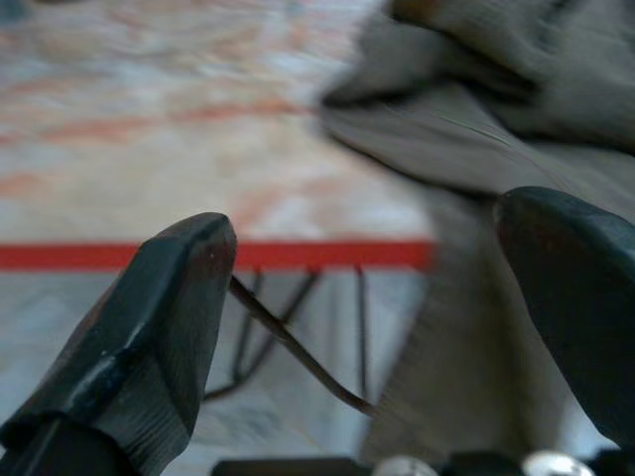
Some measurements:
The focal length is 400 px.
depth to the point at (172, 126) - 24.4 cm
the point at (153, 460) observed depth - 6.2 cm
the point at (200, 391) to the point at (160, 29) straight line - 53.5 cm
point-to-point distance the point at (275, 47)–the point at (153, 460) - 37.2 cm
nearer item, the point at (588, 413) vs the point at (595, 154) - the point at (588, 413)
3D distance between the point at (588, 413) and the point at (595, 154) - 11.3 cm
